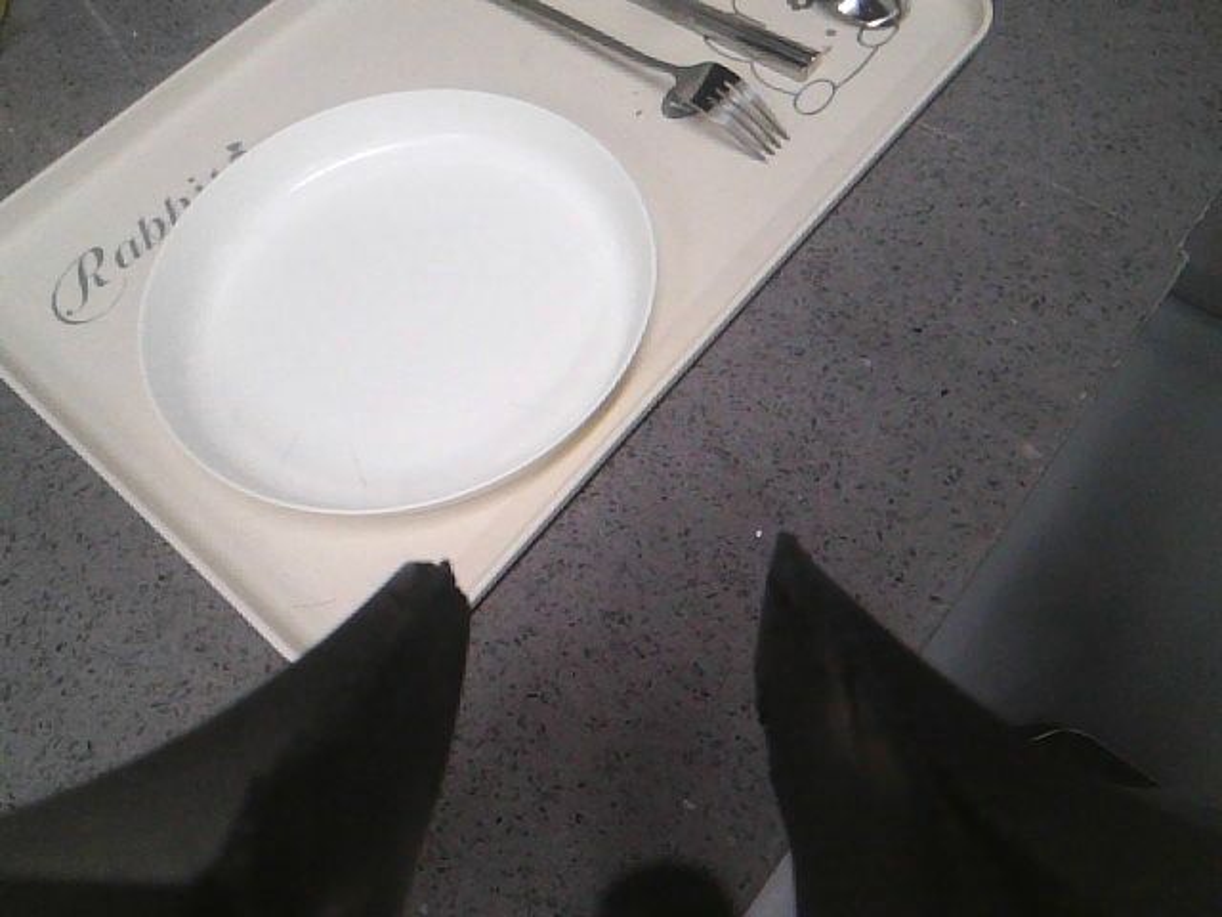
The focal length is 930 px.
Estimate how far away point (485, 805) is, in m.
0.27
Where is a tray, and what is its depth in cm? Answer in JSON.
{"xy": [83, 230], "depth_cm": 38.4}
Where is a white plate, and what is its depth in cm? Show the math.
Location: (405, 295)
Opposite edges: (153, 400), (642, 204)
Span in pixels = sqrt((642 - 153)**2 + (400 - 204)**2) = 527 px
Actual span ~ 18.3 cm
Depth = focal length * actual span / span in pixels = 930 * 18.3 / 527 = 32.3 cm
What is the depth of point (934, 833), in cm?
7.5
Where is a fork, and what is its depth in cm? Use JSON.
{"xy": [711, 90], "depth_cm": 37.8}
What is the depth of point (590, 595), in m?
0.29
